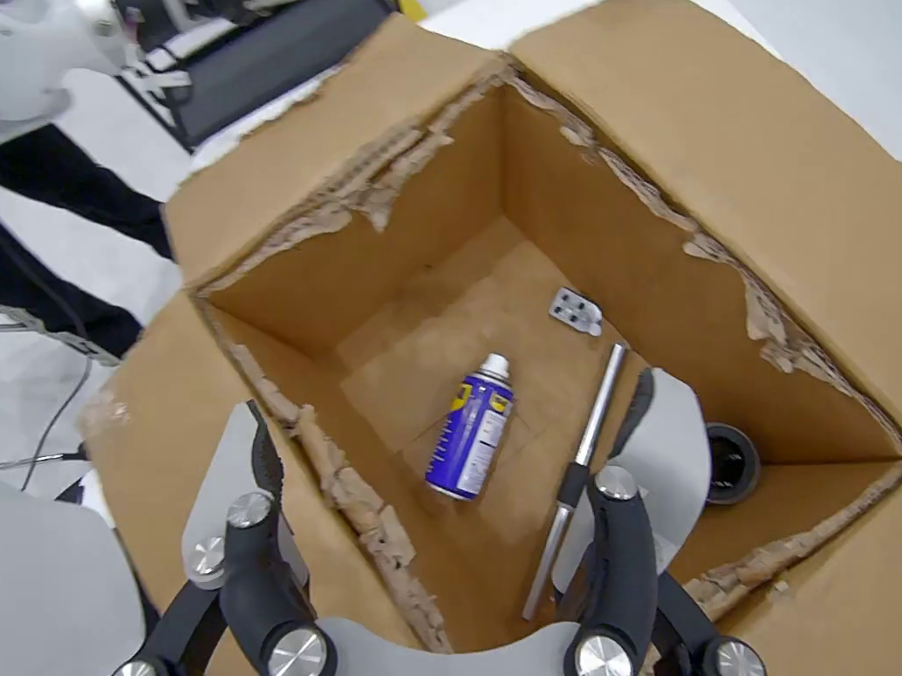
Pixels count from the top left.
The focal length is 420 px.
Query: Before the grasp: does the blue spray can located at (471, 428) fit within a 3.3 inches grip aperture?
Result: yep
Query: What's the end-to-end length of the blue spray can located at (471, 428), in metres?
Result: 0.115 metres
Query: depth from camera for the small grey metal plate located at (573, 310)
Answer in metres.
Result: 0.349 metres
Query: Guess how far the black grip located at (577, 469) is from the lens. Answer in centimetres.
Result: 32.8 centimetres
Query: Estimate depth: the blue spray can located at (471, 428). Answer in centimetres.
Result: 31.6 centimetres
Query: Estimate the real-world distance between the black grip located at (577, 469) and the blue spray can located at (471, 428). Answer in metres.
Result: 0.091 metres
